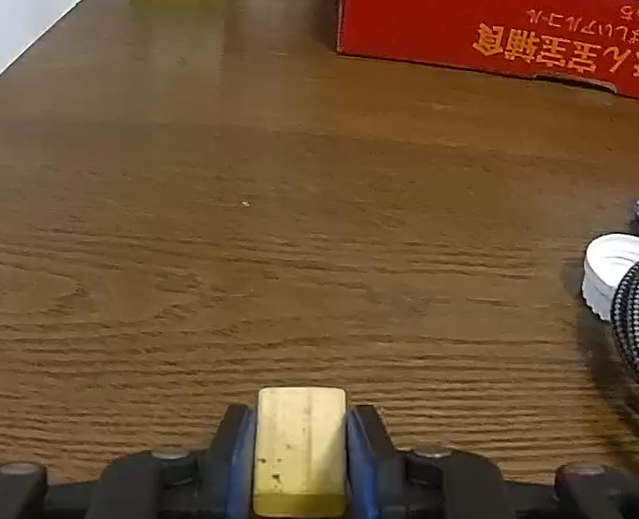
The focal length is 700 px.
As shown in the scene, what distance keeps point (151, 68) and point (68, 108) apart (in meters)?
0.069

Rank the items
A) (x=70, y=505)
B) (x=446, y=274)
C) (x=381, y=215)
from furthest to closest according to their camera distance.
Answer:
(x=381, y=215) > (x=446, y=274) > (x=70, y=505)

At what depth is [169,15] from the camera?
49.0 cm

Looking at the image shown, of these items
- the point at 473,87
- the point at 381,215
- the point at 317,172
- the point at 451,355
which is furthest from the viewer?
the point at 473,87

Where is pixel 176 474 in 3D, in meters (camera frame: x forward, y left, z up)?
(0.102, 0.022, -0.033)

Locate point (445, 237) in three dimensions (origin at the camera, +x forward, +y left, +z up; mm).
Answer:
(274, -50, 9)

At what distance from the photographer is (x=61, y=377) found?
0.637 feet

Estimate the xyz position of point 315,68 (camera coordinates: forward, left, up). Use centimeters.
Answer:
(41.4, 0.2, 11.6)

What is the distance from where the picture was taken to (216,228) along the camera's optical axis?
26.5 cm

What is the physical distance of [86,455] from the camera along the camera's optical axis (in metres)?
0.173

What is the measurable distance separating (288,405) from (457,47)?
33.6 centimetres

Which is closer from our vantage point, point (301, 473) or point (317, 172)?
point (301, 473)

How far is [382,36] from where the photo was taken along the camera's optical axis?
1.401ft

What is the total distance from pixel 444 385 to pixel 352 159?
5.61 inches

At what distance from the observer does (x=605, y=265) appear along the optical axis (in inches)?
9.36

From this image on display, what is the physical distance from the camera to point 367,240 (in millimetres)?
268

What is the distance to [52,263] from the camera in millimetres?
238

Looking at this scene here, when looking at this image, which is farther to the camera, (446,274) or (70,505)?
(446,274)

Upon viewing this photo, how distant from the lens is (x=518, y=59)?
0.428 metres

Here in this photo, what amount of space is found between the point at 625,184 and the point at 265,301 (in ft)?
0.679

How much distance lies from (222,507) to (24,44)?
2.707 feet

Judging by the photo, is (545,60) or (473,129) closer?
(473,129)
